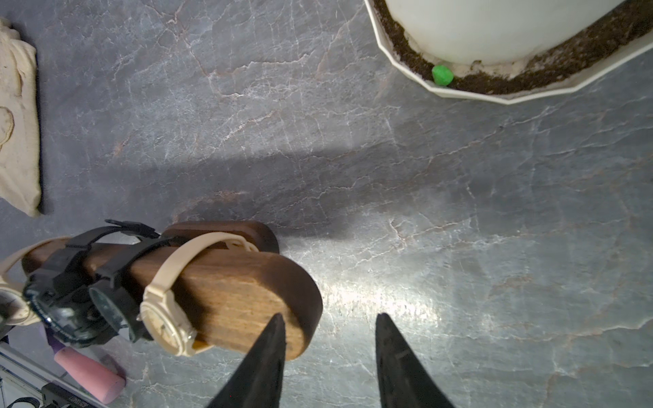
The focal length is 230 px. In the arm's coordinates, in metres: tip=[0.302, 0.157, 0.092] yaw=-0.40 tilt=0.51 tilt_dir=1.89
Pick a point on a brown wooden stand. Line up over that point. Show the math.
Brown wooden stand: pixel (232, 288)
Spot straight below the gripper: (367, 260)
Error right in the image ≈ -0.042 m
Error up in the image ≈ 0.013 m, after correcting for the viewing angle (in raw pixels, the point is below the landing spot)
Image right, in the arm's axes = (cos(yaw), sin(yaw)) = (cos(-0.40), sin(-0.40)) = (0.921, -0.389)
Image up, in the arm's axes = (-sin(yaw), cos(yaw)) = (0.389, 0.921)
Move = error right × image right + error up × image up = -0.042 × (0.921, -0.389) + 0.013 × (0.389, 0.921) = (-0.034, 0.028) m
Goal = tip + move = (0.302, 0.157) + (-0.034, 0.028) = (0.268, 0.185) m
Length of the move = √((-0.034)² + 0.028²) = 0.044 m
Already lined up (within 0.02 m)? 0.044 ≥ 0.02, so no
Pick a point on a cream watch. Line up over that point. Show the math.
Cream watch: pixel (162, 315)
Spot straight below the gripper: (367, 260)
Error right in the image ≈ -0.079 m
Error up in the image ≈ -0.003 m
Image right, in the arm's axes = (cos(yaw), sin(yaw)) = (cos(-0.40), sin(-0.40)) = (0.921, -0.389)
Image up, in the arm's axes = (-sin(yaw), cos(yaw)) = (0.389, 0.921)
Move = error right × image right + error up × image up = -0.079 × (0.921, -0.389) + (-0.003) × (0.389, 0.921) = (-0.074, 0.028) m
Goal = tip + move = (0.302, 0.157) + (-0.074, 0.028) = (0.228, 0.185) m
Length of the move = √((-0.074)² + 0.028²) = 0.079 m
Already lined up (within 0.02 m)? 0.079 ≥ 0.02, so no
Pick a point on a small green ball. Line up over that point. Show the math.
Small green ball: pixel (443, 75)
Spot straight below the gripper: (367, 260)
Error right in the image ≈ 0.046 m
Error up in the image ≈ 0.115 m
Image right, in the arm's axes = (cos(yaw), sin(yaw)) = (cos(-0.40), sin(-0.40)) = (0.921, -0.389)
Image up, in the arm's axes = (-sin(yaw), cos(yaw)) = (0.389, 0.921)
Move = error right × image right + error up × image up = 0.046 × (0.921, -0.389) + 0.115 × (0.389, 0.921) = (0.087, 0.088) m
Goal = tip + move = (0.302, 0.157) + (0.087, 0.088) = (0.389, 0.245) m
Length of the move = √(0.087² + 0.088²) = 0.124 m
Already lined up (within 0.02 m)? 0.124 ≥ 0.02, so no
